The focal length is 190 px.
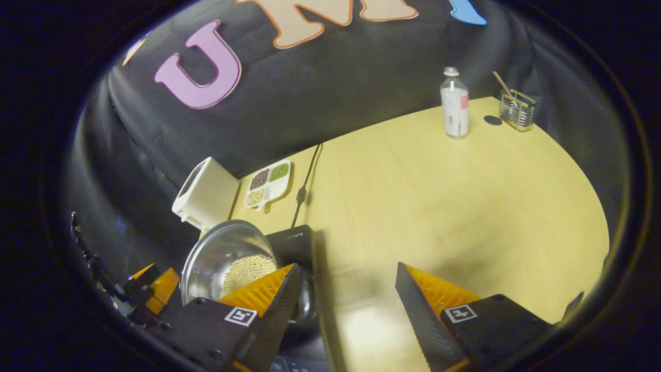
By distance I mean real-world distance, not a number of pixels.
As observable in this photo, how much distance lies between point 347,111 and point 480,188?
40.9 centimetres

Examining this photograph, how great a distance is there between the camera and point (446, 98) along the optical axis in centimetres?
29.1

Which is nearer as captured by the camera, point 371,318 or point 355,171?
point 371,318

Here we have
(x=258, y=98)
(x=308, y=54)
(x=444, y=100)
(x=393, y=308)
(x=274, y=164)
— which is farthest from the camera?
(x=274, y=164)

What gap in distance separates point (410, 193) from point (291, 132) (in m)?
0.40

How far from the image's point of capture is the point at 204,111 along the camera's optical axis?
0.41 m

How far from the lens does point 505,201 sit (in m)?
0.22

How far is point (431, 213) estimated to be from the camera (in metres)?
0.29

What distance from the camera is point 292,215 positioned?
1.398 feet

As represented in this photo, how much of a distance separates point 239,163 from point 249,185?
9.5 centimetres

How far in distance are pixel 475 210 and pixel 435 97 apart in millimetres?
413

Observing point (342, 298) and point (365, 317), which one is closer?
point (365, 317)

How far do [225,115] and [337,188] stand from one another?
404 mm

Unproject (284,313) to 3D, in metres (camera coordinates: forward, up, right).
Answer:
(0.092, -0.092, -0.032)

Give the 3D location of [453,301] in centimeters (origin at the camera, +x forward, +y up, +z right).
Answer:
(7.1, -7.6, 7.0)

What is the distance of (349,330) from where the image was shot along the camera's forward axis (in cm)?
20.8

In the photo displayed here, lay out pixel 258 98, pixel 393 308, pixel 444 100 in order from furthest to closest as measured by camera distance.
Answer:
pixel 258 98 > pixel 444 100 > pixel 393 308

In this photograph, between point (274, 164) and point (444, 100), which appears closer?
point (444, 100)

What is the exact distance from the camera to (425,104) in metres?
0.47

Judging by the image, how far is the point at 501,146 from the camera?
0.930 ft

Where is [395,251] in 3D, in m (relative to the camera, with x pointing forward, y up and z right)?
(0.273, -0.120, 0.104)

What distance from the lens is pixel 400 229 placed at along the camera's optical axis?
294 mm

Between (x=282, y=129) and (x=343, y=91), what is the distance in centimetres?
21.7
